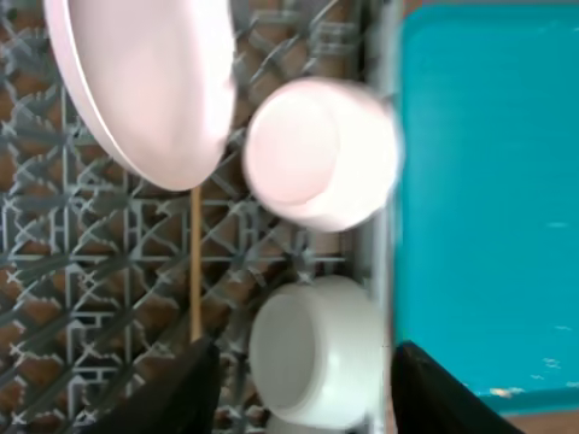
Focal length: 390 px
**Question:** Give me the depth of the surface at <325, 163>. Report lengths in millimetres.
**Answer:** 258 mm

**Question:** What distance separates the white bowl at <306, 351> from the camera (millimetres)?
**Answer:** 268 mm

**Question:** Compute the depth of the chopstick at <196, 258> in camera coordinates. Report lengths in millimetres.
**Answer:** 354 mm

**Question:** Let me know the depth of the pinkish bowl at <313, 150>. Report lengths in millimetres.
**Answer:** 262 mm

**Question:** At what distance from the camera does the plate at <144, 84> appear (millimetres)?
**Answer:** 252 mm

